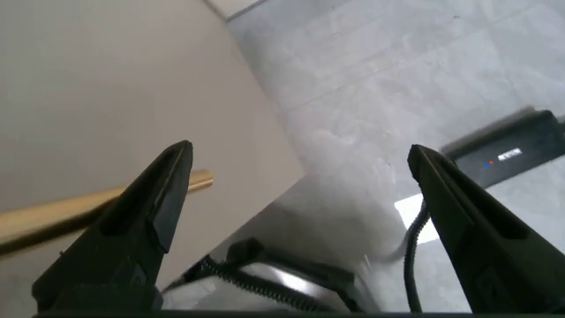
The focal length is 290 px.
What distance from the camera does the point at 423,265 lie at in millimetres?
659

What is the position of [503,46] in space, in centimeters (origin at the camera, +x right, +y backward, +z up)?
(45.7, -58.6, 22.9)

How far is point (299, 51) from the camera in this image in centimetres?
71.4

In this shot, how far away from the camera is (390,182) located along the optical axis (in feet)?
2.18

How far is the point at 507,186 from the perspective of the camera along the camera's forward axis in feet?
1.92

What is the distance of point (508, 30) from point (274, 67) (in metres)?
0.51

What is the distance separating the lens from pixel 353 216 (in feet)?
2.28

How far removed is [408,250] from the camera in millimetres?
659

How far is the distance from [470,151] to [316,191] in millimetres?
336

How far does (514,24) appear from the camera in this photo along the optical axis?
0.59m

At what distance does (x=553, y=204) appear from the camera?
0.57 m

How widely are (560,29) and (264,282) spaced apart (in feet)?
2.44

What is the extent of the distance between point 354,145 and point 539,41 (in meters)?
0.41

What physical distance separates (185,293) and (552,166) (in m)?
0.75

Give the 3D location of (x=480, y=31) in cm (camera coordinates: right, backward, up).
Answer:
(42.3, -60.4, 26.8)

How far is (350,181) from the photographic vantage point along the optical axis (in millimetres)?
687

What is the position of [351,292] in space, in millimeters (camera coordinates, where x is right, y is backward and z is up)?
(136, -551, -259)

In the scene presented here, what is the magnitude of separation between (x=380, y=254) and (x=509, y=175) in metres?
0.32
